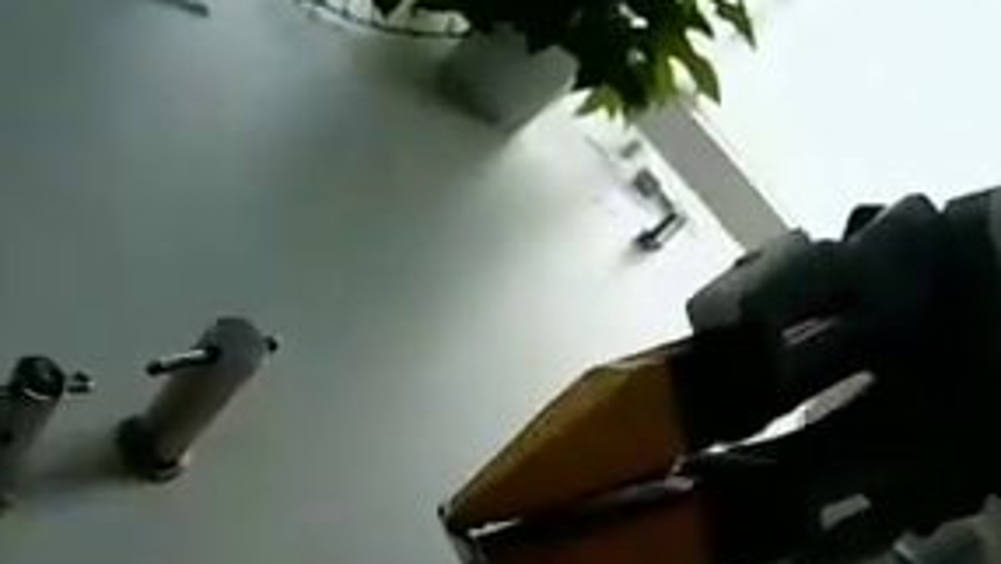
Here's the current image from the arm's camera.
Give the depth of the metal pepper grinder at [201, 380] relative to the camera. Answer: Approx. 21.2 cm
